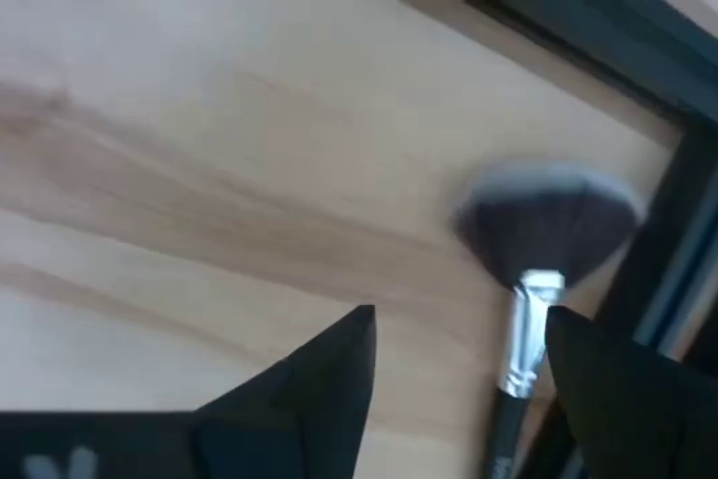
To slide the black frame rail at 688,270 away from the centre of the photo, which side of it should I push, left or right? left
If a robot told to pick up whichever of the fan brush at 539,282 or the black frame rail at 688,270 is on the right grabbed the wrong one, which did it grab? the fan brush
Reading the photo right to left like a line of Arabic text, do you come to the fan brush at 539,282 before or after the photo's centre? before
